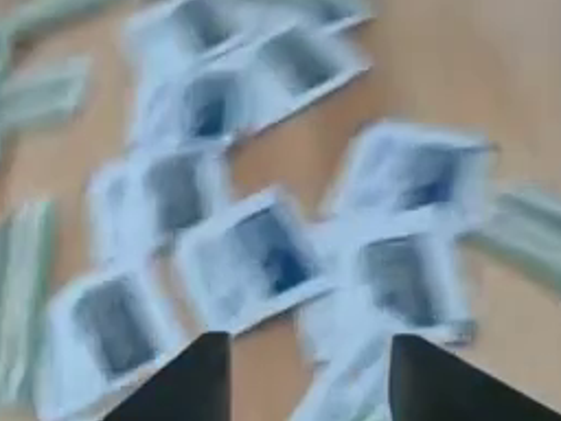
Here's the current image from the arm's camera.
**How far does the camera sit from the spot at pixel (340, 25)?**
0.329 m

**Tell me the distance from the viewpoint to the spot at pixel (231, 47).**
0.331 m

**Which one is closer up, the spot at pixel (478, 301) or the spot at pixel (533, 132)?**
the spot at pixel (478, 301)

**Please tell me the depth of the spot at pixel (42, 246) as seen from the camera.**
0.279 m

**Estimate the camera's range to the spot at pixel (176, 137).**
0.302 m

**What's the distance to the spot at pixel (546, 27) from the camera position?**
0.312 m

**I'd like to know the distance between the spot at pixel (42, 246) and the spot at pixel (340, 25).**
0.164 m

